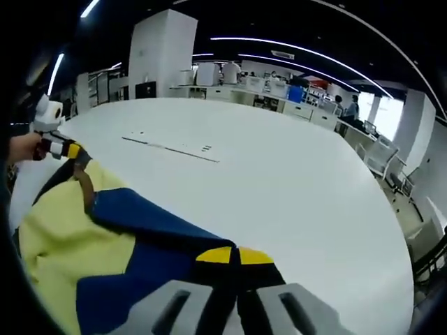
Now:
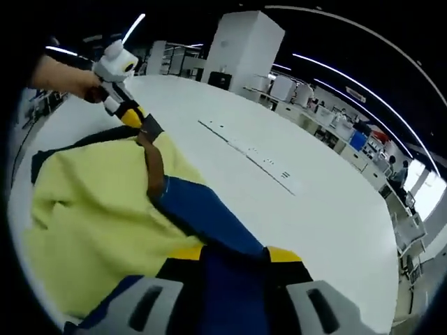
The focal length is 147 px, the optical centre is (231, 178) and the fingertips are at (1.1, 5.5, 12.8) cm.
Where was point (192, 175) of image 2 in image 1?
[115, 184]
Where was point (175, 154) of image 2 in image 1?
[102, 173]
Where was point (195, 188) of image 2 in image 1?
[117, 192]
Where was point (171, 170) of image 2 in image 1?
[99, 186]
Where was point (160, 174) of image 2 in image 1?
[91, 192]
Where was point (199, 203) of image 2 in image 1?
[123, 203]
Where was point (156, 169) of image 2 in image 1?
[87, 190]
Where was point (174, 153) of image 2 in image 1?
[101, 172]
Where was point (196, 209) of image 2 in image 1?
[122, 208]
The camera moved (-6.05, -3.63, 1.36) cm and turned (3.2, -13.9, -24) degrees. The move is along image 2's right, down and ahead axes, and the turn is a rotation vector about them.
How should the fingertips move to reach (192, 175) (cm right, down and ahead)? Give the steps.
Same point in image 1: (115, 184)
Lens distortion: too large to triangulate
Depth by eye ≈ 17.5 cm
Right of the camera ≈ -4.8 cm
Down from the camera ≈ -0.4 cm
Offset = (right, down, depth) − fingertips = (-4.8, -0.4, 17.5) − (1.1, 5.5, 12.8) = (-5.9, -5.9, 4.7) cm
Between the fingers? no
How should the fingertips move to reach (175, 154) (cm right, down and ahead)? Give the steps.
Same point in image 1: (102, 173)
Lens distortion: too large to triangulate
Depth by eye ≈ 19.9 cm
Right of the camera ≈ -8.1 cm
Down from the camera ≈ -3.5 cm
Offset = (right, down, depth) − fingertips = (-8.1, -3.5, 19.9) − (1.1, 5.5, 12.8) = (-9.2, -9.0, 7.1) cm
Between the fingers? no
